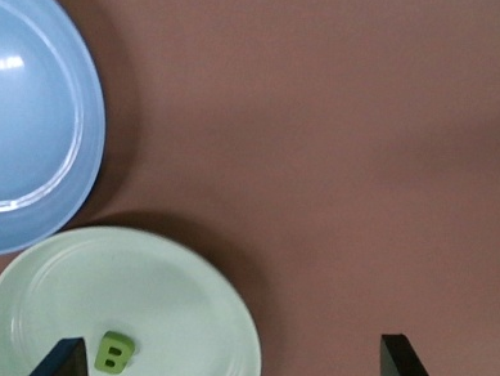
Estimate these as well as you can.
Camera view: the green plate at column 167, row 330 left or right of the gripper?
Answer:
Confirmed: left.
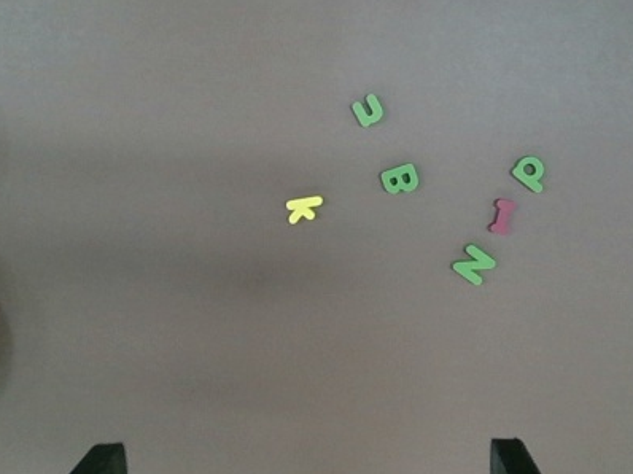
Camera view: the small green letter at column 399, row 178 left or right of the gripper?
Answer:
Confirmed: right.
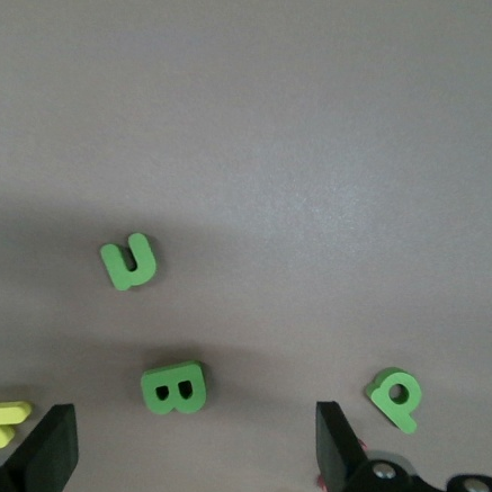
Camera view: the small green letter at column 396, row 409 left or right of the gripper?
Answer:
Confirmed: right.
